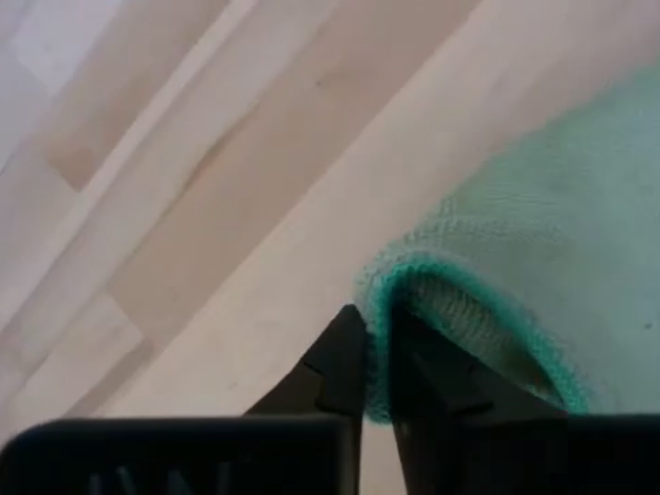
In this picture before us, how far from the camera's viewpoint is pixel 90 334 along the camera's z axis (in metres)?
0.238

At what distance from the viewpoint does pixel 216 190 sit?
0.220m

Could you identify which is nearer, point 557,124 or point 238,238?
point 557,124

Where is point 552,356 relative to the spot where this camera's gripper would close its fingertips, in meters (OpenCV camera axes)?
(0.081, 0.025, 0.071)

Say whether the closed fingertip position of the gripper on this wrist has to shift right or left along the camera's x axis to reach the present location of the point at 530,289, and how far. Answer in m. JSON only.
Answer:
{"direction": "right", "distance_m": 0.074}

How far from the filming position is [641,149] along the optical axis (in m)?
0.177

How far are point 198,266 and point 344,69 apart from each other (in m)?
0.118

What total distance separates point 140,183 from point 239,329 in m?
0.091

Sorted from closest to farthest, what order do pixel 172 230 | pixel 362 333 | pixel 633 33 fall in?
pixel 362 333 < pixel 633 33 < pixel 172 230

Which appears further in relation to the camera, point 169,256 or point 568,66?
point 169,256

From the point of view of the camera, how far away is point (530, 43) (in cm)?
18.6

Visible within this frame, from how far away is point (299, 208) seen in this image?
0.210m

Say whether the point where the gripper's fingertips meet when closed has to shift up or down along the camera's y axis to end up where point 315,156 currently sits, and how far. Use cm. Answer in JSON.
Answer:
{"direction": "up", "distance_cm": 6.3}

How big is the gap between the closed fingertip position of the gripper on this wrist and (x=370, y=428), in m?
0.114

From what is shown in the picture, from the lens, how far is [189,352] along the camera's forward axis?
22.4 centimetres

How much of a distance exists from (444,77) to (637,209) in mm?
95

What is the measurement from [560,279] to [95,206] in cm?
22.9

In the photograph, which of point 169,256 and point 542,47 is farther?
point 169,256

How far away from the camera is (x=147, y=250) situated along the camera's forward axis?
229 mm

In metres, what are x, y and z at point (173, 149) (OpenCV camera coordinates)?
(-0.079, -0.050, 0.225)

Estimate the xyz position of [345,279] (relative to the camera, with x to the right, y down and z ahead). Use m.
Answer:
(0.007, 0.015, 0.205)

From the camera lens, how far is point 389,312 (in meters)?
0.098

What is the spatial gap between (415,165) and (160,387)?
0.169 metres

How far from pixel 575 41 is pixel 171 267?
0.209 meters

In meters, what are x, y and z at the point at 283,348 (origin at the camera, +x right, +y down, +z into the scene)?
(-0.022, 0.048, 0.212)

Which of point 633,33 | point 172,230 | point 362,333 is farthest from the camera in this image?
point 172,230

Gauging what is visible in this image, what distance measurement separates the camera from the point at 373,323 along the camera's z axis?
3.73 inches
